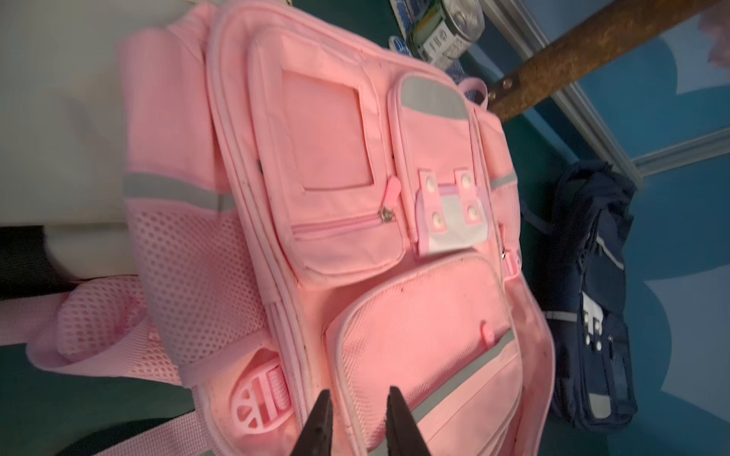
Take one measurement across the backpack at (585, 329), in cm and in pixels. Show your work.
True span ≈ 40.9 cm
Opposite edges: (584, 161), (586, 429)
Apparent span = √((586 - 584)² + (429 - 161)²) = 268 px
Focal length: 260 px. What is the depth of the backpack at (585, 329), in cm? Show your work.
Depth = focal length · true span / apparent span = 260 · 40.9 / 268 = 39.7 cm
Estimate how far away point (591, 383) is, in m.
0.390
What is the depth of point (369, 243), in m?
0.173
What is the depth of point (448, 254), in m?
0.215
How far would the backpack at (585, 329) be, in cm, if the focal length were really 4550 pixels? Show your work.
Depth = focal length · true span / apparent span = 4550 · 40.9 / 268 = 694.4 cm
